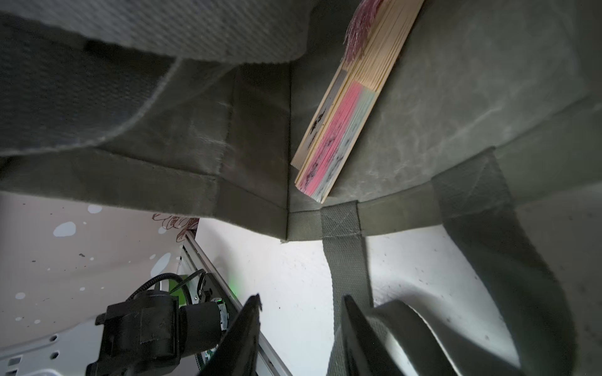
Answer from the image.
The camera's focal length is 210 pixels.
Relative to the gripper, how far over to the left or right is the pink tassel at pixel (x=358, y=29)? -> 5.3 cm to the right
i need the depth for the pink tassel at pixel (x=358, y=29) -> About 19.6 cm
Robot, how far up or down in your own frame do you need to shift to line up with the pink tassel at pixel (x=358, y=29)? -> 12.2 cm up
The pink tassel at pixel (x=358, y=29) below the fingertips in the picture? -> No
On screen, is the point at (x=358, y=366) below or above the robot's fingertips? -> Below
